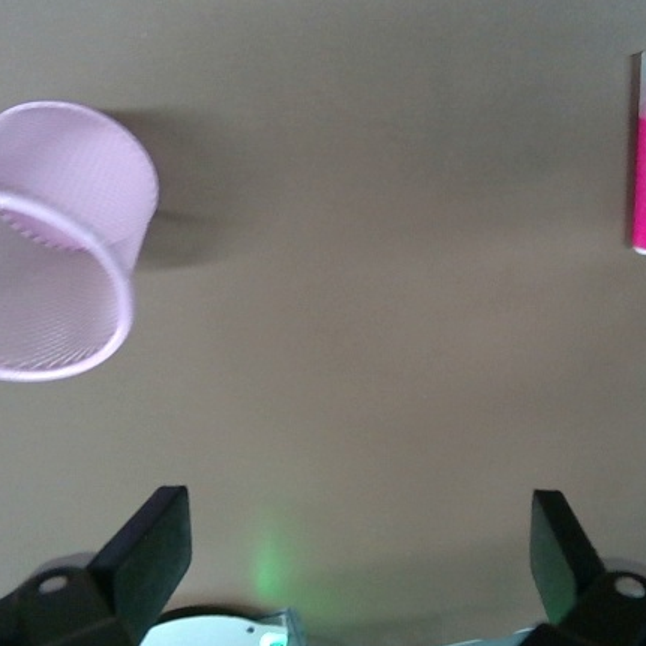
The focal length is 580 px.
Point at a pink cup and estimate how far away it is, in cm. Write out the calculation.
Location: (27, 236)
Endpoints: (35, 102), (35, 379)
Apparent size = 379 - 102 = 277 px
Physical size ≈ 12.9 cm
Depth = focal length · physical size / apparent size = 580 · 12.9 / 277 = 27.0 cm
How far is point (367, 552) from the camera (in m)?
0.572
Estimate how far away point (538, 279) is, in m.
0.392
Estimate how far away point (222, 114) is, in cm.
28.8
